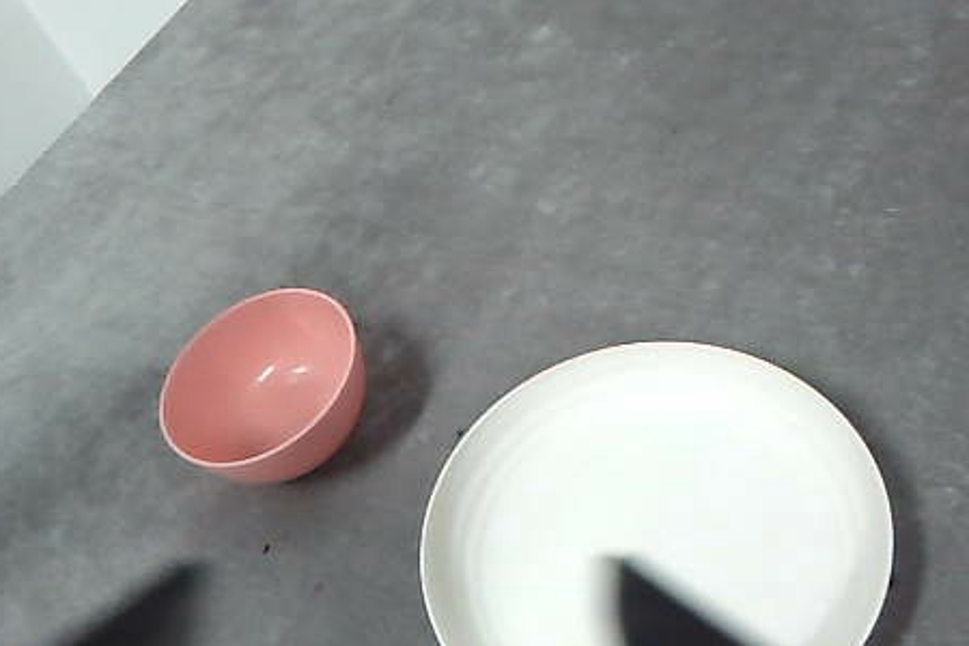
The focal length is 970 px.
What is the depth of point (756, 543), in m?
0.426
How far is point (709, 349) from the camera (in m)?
0.471
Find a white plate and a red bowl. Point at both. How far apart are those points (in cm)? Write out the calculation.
White plate: pixel (692, 459), depth ≈ 46.0 cm
Red bowl: pixel (261, 399), depth ≈ 58.2 cm
Gap across the image ≈ 22.3 cm
Depth gap = 58.2 - 46.0 = 12.2 cm
Total distance = √(gap across the image² + depth gap²) = √(22.3² + 12.2²) = 25.4 cm
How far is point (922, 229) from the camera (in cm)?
49.2
